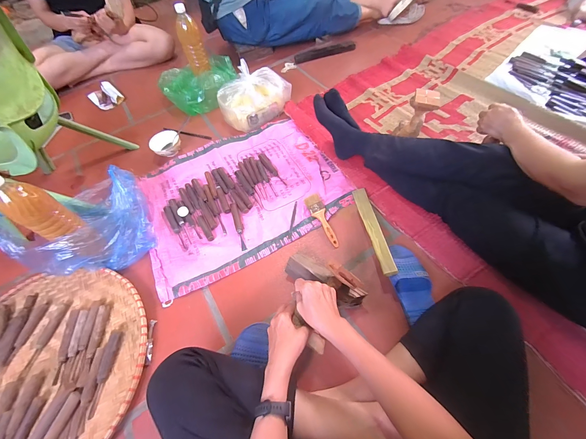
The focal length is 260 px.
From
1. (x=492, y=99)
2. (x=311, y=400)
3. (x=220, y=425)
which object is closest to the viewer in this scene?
(x=220, y=425)

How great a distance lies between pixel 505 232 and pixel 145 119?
52.33 inches

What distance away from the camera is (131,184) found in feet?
2.537

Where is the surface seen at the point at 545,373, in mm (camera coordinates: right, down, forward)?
(519, 317, 535)

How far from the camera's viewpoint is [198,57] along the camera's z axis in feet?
3.466

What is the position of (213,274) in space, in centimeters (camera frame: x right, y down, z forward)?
(-21.4, 14.7, 69.8)

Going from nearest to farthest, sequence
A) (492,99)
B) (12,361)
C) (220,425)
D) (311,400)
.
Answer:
1. (220,425)
2. (311,400)
3. (12,361)
4. (492,99)

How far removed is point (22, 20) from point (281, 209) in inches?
87.73

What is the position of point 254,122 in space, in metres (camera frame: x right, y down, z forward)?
(-0.146, -0.373, 0.998)

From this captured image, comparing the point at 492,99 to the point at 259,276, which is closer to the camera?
the point at 259,276

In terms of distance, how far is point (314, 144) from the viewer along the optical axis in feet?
3.042

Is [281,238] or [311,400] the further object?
[281,238]

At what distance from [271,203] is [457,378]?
60.7 centimetres

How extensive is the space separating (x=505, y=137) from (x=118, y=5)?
1605 millimetres

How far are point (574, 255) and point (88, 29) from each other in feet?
6.313

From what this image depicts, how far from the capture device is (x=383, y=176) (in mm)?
792

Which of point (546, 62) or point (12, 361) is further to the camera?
point (546, 62)

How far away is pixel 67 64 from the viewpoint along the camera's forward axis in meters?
1.222

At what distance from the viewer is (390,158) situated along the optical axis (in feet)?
2.403

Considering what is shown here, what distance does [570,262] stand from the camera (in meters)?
0.517

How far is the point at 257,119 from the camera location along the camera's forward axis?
3.273 feet

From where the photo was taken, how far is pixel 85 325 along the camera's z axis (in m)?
0.637

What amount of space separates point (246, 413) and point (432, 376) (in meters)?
0.341
